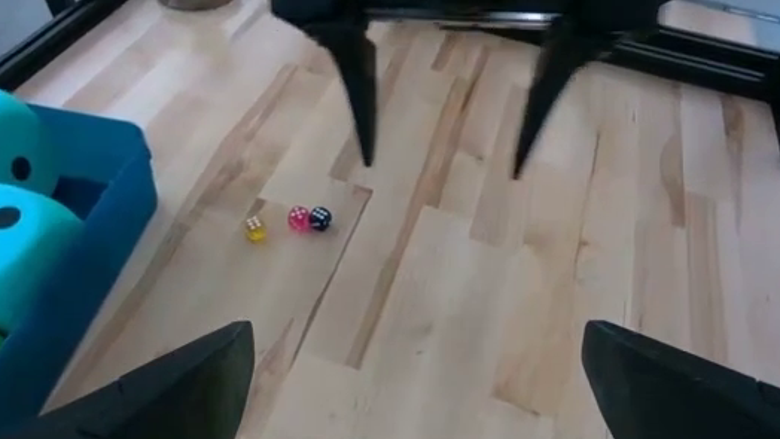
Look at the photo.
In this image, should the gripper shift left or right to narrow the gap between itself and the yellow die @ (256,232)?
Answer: left
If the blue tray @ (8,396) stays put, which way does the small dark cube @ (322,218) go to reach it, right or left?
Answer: left
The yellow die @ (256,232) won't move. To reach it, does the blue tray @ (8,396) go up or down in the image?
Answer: up
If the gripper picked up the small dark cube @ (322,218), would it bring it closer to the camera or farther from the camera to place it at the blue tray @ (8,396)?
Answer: closer
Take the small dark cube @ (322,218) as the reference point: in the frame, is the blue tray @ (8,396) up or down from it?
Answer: down
